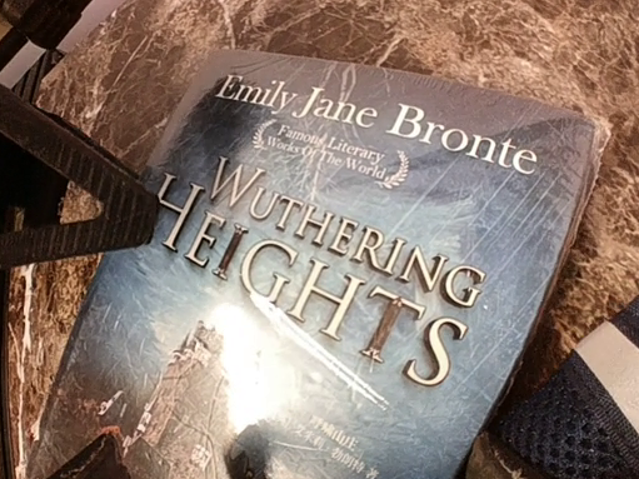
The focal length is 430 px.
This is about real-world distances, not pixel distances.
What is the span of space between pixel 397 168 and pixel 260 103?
5.7cm

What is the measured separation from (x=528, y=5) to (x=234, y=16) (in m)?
0.15

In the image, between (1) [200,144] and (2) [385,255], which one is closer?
(2) [385,255]

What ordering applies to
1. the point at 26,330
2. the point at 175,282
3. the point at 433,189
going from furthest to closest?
1. the point at 26,330
2. the point at 175,282
3. the point at 433,189

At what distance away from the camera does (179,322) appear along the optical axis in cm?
12.8

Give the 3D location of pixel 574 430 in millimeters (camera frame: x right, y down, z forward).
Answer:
(57, 42, 77)

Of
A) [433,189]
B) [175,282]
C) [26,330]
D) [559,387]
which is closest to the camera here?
[559,387]

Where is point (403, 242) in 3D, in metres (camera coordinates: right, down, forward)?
(0.021, 0.001, 0.108)

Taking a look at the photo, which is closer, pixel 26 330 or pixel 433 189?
pixel 433 189

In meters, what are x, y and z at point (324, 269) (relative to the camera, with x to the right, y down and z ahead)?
(0.001, 0.008, 0.114)

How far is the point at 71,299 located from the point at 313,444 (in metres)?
0.17

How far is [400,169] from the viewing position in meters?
0.11

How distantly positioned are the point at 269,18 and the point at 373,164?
0.13 metres

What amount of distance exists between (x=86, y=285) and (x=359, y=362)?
0.524ft

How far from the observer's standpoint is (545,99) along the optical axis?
0.407 feet

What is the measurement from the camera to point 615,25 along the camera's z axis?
4.66 inches

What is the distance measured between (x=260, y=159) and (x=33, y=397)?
7.64 inches

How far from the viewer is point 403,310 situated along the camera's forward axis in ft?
0.34

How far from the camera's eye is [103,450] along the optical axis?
3.14 inches

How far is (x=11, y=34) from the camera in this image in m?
0.12

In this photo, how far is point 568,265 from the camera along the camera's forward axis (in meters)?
0.11

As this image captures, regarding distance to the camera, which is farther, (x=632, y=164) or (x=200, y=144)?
(x=200, y=144)

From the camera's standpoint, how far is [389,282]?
10.6 cm
